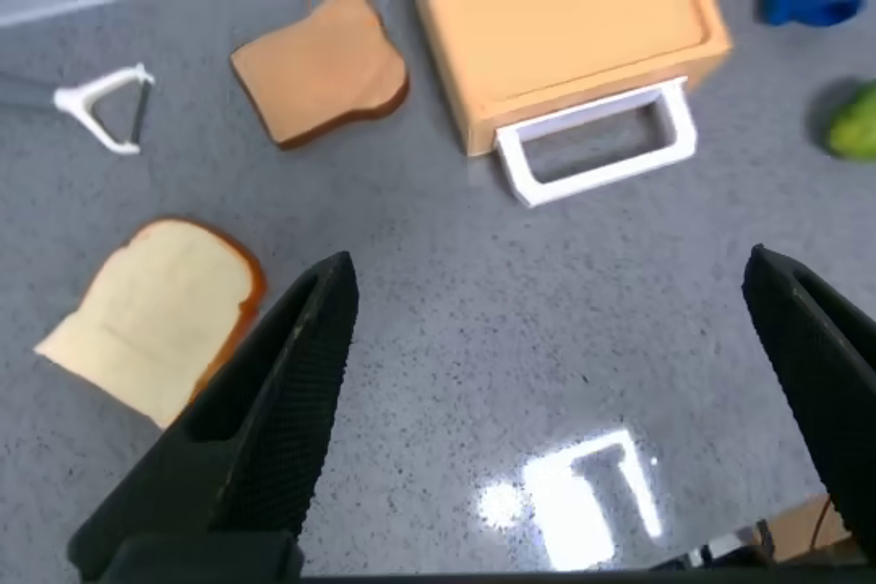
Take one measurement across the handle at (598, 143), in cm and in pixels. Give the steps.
Actual size ~ 14.7 cm
Edge pixels: (507, 170), (691, 117)
Apparent size = sqrt((691 - 507)**2 + (170 - 117)**2) = 191 px
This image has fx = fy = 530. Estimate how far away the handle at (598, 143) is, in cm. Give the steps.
Depth = focal length * actual size / apparent size = 530 * 14.7 / 191 = 40.8 cm
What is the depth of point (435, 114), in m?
0.420
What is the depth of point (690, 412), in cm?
42.1
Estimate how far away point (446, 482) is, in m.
0.396
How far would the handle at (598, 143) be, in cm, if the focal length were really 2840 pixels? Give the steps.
Depth = focal length * actual size / apparent size = 2840 * 14.7 / 191 = 218.6 cm
